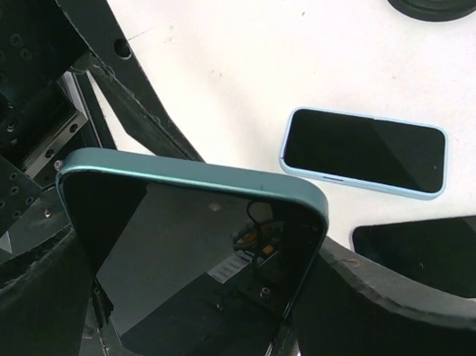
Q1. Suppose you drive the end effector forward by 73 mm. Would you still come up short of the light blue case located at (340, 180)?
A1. Yes.

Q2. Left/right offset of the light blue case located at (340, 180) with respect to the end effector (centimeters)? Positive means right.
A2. +14.1

